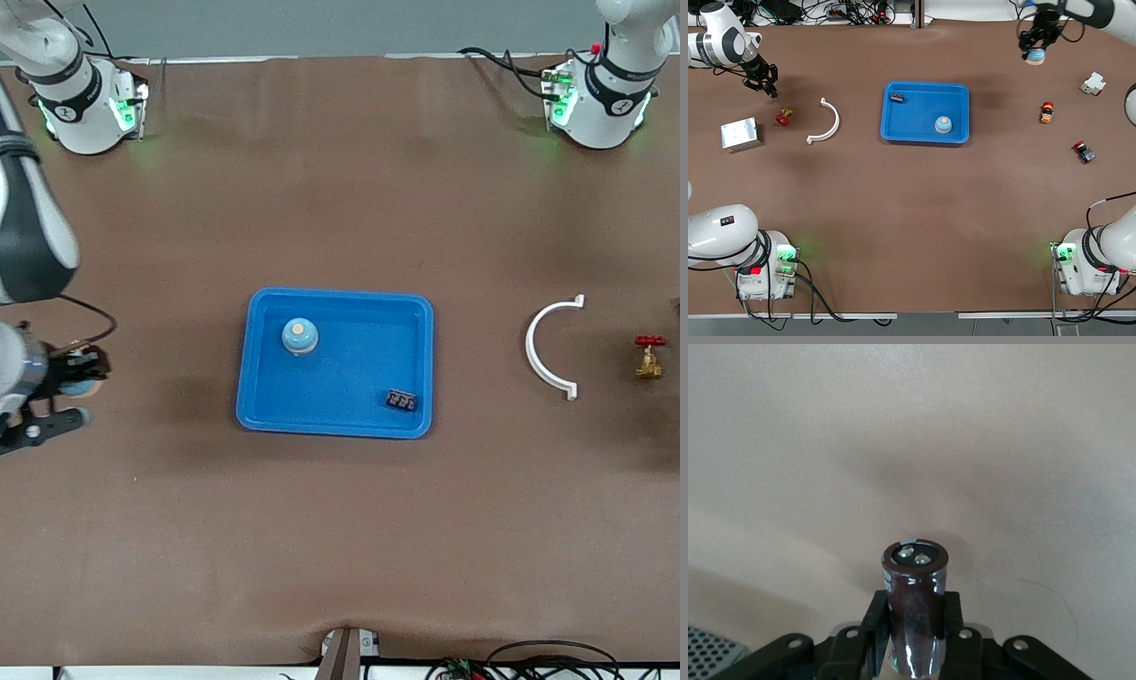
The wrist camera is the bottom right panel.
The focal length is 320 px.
- width across the dark cylindrical capacitor located at <916, 607> (mm): 25
- object length the dark cylindrical capacitor located at <916, 607> (mm): 66
